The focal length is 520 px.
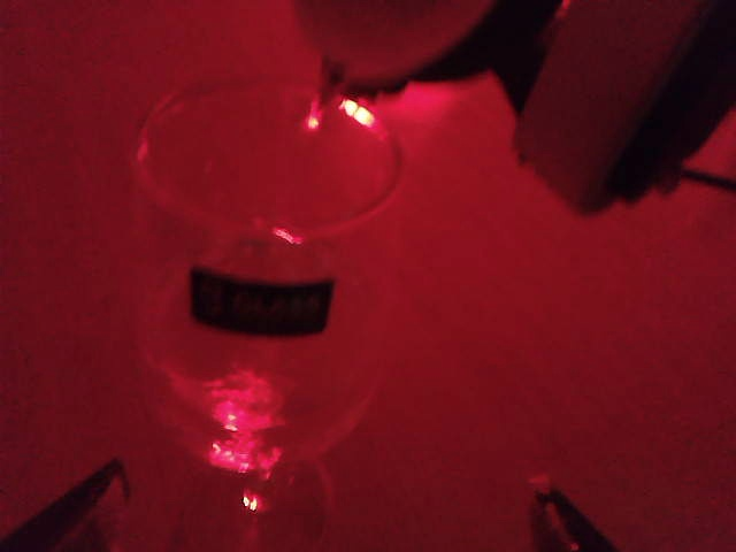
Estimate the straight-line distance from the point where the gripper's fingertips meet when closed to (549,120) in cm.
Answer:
8.4

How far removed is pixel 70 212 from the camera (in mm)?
395

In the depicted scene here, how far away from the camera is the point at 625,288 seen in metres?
0.44

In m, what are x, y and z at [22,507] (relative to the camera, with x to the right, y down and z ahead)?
(-0.176, 0.114, 0.258)

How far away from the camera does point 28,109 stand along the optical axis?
1.536 ft

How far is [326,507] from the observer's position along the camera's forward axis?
0.922 feet

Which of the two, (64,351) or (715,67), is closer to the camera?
(715,67)

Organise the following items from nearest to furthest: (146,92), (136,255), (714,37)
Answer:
1. (714,37)
2. (136,255)
3. (146,92)

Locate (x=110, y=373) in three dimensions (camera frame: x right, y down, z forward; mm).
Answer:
(-159, 57, 314)

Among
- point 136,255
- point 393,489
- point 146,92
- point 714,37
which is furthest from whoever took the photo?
point 146,92

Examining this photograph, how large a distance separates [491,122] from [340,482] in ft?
1.45

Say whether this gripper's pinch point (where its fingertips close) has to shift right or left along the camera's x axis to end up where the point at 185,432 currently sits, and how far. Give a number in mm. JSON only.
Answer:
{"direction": "left", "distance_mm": 99}

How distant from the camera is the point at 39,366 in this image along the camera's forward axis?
0.31 metres

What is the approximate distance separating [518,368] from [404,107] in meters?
0.34

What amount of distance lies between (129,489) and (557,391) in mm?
317

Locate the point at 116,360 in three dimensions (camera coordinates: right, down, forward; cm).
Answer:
(-15.9, 5.1, 32.0)

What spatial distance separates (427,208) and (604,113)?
1.212 feet

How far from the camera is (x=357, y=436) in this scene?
31.0cm

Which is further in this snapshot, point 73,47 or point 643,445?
point 73,47

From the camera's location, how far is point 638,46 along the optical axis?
90mm

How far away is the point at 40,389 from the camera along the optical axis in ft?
0.98

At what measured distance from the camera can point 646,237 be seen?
0.49 m

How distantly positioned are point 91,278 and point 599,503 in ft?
1.16

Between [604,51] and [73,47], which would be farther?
[73,47]

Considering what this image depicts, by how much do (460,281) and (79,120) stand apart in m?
0.37

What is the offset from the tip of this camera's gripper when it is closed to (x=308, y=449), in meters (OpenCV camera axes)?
(-0.030, 0.061, 0.206)

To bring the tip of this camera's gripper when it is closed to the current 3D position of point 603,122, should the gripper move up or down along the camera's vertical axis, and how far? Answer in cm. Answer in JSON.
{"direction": "up", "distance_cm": 6.7}
